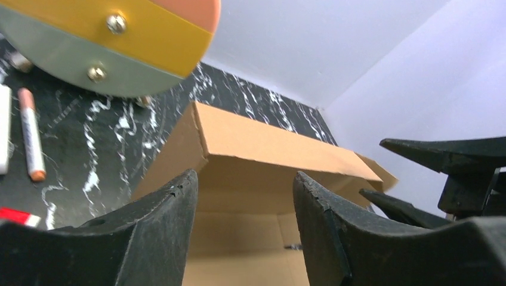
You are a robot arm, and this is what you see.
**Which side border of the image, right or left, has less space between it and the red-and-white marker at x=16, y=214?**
left

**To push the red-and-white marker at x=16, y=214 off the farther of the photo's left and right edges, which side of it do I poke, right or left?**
left

